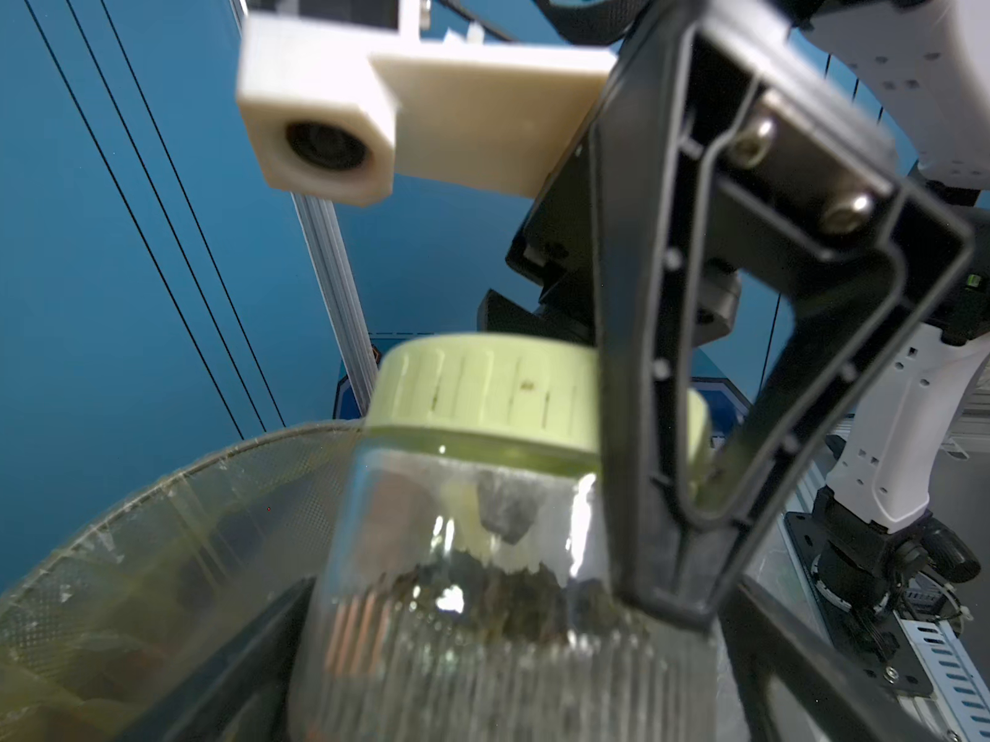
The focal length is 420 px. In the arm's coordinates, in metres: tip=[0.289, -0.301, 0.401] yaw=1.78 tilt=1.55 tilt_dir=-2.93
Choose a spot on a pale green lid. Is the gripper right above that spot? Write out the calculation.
Pale green lid: at (490, 392)
Where the gripper would land: (527, 598)
Gap right in the image ≈ -0.001 m
Gap up in the image ≈ -0.003 m
Image right, in the arm's axes = (cos(yaw), sin(yaw)) = (cos(1.78), sin(1.78)) = (-0.208, 0.978)
Image up, in the arm's axes = (-sin(yaw), cos(yaw)) = (-0.978, -0.208)
Move = gap right · image right + gap up · image up = -0.001 · (-0.208, 0.978) + (-0.003) · (-0.978, -0.208) = (0.003, 0.000) m
Goal = tip + move = (0.289, -0.301) + (0.003, 0.000) = (0.292, -0.301) m
Distance to move = √(0.003² + 0.000²) = 0.003 m
Lined up (within 0.02 m)? 0.003 < 0.02, so yes
